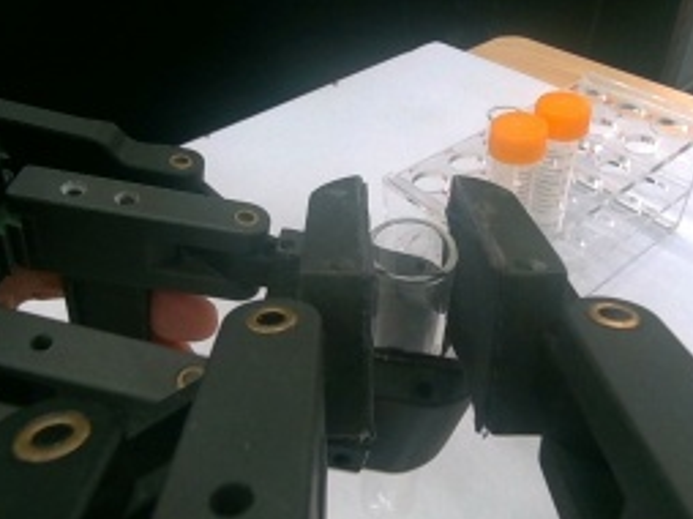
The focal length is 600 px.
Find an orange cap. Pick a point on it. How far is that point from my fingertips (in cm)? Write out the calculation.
Where the fingertips would meet: pixel (412, 269), depth ≈ 11.2 cm
Orange cap: pixel (560, 105), depth ≈ 22.5 cm
Forward = object depth - fingertip depth = 22.5 - 11.2 = 11.3 cm
Right of the fingertips ≈ 6.5 cm
Down from the fingertips ≈ -5.6 cm
Distance = √(forward² + right² + down²) = √(11.3² + 6.5² + (-5.6)²) = 14.2 cm
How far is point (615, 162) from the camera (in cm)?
28.3
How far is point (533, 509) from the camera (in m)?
0.230
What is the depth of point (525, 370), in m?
0.076
